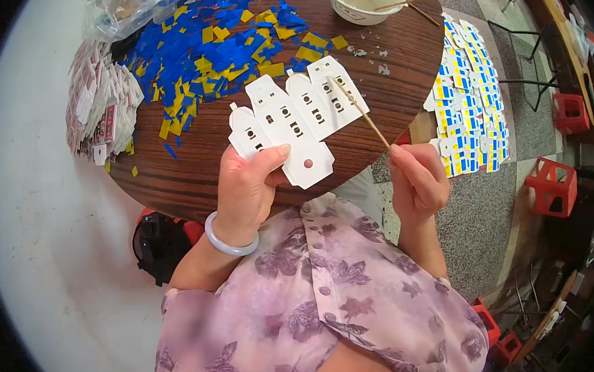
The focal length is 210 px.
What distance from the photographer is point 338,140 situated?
0.289m

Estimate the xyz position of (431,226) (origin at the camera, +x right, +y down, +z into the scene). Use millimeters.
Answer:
(200, 62, 265)

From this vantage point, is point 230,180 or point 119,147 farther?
point 119,147

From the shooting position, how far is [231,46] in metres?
0.276

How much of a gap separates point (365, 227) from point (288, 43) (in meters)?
0.363

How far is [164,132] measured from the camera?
310mm

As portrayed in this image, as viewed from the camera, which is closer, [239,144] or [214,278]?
[239,144]

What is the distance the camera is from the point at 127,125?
0.283 m

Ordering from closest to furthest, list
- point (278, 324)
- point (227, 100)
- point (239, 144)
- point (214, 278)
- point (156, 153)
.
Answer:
point (278, 324) → point (239, 144) → point (214, 278) → point (227, 100) → point (156, 153)

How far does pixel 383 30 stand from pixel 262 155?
0.909 feet

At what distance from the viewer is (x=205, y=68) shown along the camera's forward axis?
283mm

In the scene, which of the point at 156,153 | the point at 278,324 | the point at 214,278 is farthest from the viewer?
the point at 156,153

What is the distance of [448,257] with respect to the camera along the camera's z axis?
103.3cm

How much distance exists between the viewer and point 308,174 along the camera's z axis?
0.237 meters

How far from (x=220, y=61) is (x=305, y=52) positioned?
135 millimetres

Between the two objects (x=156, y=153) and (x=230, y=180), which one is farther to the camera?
(x=156, y=153)

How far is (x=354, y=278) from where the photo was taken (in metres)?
0.241

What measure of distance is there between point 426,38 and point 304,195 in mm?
336

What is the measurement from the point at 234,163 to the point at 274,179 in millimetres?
65

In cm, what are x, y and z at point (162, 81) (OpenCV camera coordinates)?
(-24.7, -18.5, 29.5)

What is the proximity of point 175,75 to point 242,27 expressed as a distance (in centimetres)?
14.1

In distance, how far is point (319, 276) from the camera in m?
0.244

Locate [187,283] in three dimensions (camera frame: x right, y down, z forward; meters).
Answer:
(-0.166, 0.149, 0.265)
